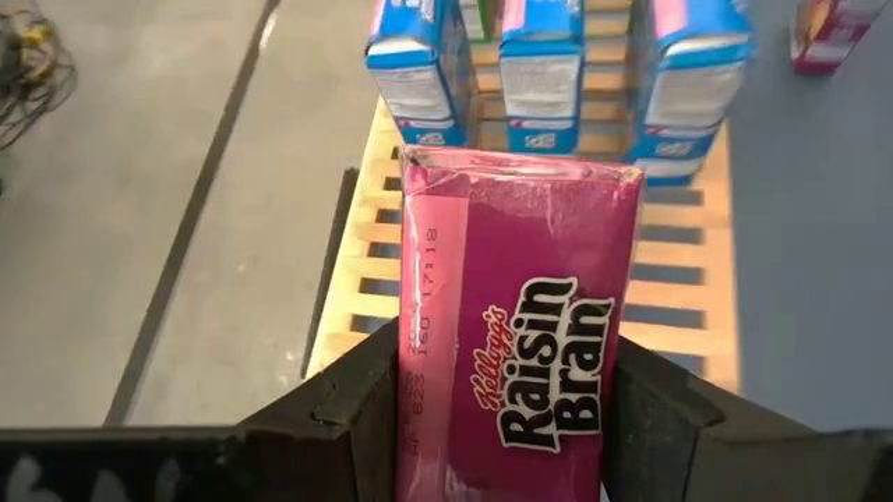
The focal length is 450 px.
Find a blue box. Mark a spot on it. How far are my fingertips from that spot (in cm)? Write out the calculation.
Where the fingertips would meet: at (492, 334), depth ≈ 11.0 cm
Blue box: at (544, 41), depth ≈ 20.8 cm
Forward = object depth − fingertip depth = 20.8 − 11.0 = 9.8 cm
Right of the fingertips ≈ 3.3 cm
Down from the fingertips ≈ -11.8 cm
Distance = √(forward² + right² + down²) = √(9.8² + 3.3² + (-11.8)²) = 15.7 cm
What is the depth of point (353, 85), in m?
1.700
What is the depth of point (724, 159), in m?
0.296
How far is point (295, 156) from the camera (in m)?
1.628
